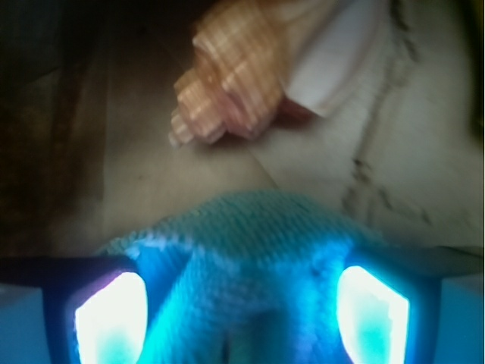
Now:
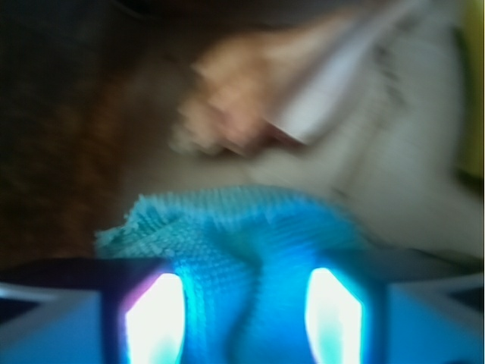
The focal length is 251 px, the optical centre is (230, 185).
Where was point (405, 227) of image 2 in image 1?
[432, 190]
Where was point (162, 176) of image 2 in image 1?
[151, 174]
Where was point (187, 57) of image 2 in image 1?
[158, 27]
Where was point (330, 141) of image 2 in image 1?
[343, 107]
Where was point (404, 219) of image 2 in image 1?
[430, 182]
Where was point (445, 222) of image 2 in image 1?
[470, 179]
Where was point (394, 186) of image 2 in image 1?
[417, 147]
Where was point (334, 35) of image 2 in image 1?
out of view
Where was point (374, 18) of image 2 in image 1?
out of view
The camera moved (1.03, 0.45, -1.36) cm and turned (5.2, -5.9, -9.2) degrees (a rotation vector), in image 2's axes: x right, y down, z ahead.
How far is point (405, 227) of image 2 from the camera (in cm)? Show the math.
Same point in image 1: (432, 190)
Lens distortion: too large to triangulate
Depth by eye: about 7.8 cm
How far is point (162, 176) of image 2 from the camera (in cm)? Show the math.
Same point in image 1: (151, 174)
Lens distortion: small
Corrected for the turn = (151, 174) rotated by (-5.2, 5.9, 9.2) degrees = (180, 187)
Parallax in x = 180 - 162 = 18 px
Pixels from centre = 180 - 230 = -50 px
Depth = (focal length * move right - pixels from centre * move ahead) / parallax = (251 * 1.03 - (-50) * (-1.36)) / 18 = (258.53 - 68) / 18 = 190.53 / 18 = 10.6 cm
